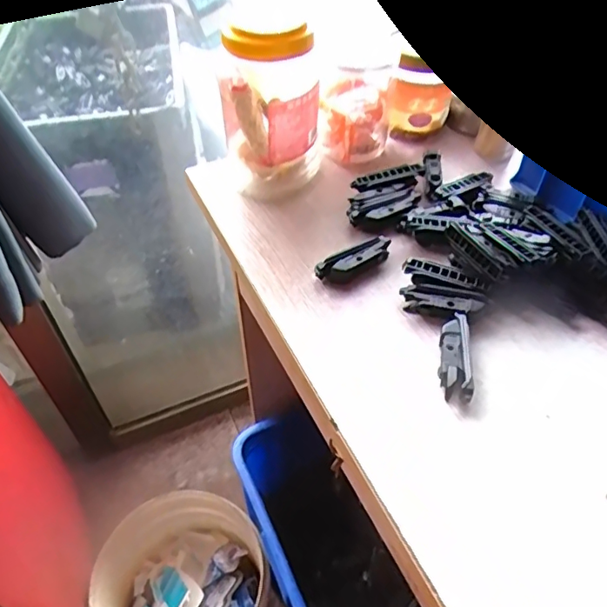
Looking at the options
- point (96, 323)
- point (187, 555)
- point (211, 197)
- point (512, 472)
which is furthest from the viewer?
point (96, 323)

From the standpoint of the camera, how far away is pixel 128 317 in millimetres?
1378

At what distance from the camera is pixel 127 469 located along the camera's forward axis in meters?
1.17

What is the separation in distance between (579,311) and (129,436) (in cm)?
101.1

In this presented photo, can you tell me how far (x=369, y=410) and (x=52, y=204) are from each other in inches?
16.88

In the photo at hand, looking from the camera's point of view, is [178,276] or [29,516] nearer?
[29,516]

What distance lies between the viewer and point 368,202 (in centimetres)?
53.5

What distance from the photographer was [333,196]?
1.922 ft

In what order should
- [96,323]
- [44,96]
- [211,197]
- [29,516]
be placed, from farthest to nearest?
[96,323] → [44,96] → [29,516] → [211,197]

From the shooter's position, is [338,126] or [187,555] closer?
[338,126]

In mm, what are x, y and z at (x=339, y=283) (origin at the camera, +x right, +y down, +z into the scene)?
(33, -18, 488)

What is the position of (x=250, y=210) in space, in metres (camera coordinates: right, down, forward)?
(-0.055, -0.097, 0.555)

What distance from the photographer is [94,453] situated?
116.4 cm

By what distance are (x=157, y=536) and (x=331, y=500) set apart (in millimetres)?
309

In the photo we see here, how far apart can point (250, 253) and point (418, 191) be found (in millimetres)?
186

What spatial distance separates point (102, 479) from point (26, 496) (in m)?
0.40

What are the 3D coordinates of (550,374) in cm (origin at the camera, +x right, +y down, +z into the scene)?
(19.7, 5.6, 42.6)

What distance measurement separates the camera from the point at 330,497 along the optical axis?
3.104 feet

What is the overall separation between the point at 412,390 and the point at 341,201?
248 mm

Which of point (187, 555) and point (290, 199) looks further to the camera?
point (187, 555)

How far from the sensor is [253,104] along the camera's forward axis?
498mm

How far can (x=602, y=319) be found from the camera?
452mm

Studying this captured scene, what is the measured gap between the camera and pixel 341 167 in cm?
60.5
